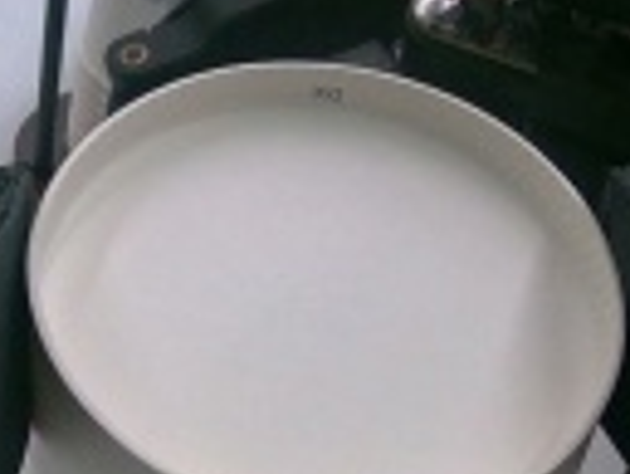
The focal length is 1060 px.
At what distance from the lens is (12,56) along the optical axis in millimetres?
442

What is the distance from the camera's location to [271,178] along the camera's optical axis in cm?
9.5

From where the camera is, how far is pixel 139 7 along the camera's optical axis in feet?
1.064

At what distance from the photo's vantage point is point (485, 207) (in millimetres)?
97

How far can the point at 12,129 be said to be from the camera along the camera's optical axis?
0.399 meters

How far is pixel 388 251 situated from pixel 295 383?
1.6 cm

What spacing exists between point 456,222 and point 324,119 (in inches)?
0.61

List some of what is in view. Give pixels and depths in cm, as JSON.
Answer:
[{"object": "paper cup", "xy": [315, 456], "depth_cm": 8.0}]

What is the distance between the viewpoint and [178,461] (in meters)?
0.078

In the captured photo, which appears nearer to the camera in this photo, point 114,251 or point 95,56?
point 114,251

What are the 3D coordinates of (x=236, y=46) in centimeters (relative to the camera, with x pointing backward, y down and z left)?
(-18.2, -3.3, 1.4)

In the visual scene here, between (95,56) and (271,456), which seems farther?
(95,56)

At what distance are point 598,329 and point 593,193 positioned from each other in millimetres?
80

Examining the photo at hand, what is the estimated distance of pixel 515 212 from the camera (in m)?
0.097

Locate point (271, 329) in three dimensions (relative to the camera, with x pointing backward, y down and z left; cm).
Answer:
(-8.6, 0.8, 0.4)

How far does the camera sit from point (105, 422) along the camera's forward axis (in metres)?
0.077
